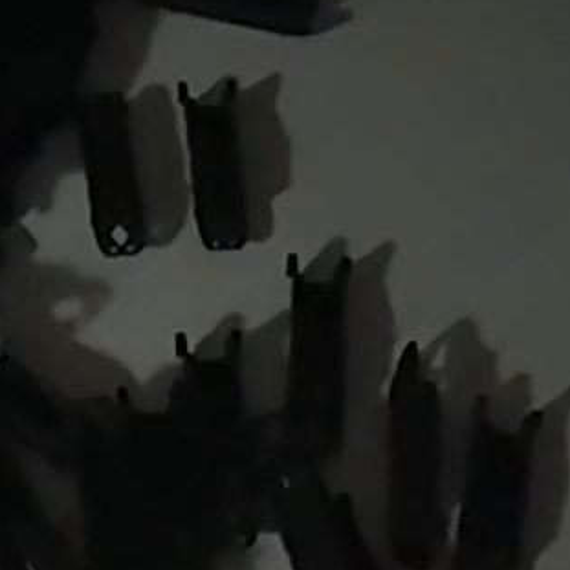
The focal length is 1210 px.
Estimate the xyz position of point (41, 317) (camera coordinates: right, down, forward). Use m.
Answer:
(-0.071, 0.009, 0.349)

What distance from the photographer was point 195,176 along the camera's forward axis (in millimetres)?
385

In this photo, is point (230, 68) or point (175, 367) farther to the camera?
point (230, 68)

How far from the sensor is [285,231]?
38.3cm

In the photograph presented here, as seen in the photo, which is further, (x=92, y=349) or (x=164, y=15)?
(x=164, y=15)

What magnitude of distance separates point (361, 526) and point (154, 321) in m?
0.088

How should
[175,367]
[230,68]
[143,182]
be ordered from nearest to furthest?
[175,367] < [143,182] < [230,68]

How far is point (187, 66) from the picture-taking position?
0.421m

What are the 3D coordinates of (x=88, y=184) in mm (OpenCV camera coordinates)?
(-62, -32, 381)

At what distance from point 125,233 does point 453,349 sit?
104mm

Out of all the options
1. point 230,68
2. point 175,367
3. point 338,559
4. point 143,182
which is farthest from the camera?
point 230,68

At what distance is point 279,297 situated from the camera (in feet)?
1.189

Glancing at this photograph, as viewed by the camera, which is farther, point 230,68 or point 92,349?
point 230,68

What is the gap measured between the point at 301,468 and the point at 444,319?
79mm

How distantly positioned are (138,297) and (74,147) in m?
0.061

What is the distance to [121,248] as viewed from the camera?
366mm

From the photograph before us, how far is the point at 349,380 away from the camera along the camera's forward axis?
0.349 metres

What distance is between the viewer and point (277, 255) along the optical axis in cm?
37.2

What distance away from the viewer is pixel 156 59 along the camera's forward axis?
0.423 metres

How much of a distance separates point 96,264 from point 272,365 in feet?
0.206

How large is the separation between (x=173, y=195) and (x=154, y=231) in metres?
0.014

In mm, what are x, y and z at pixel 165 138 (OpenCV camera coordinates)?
(-39, -47, 396)

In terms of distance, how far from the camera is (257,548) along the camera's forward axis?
31.5cm
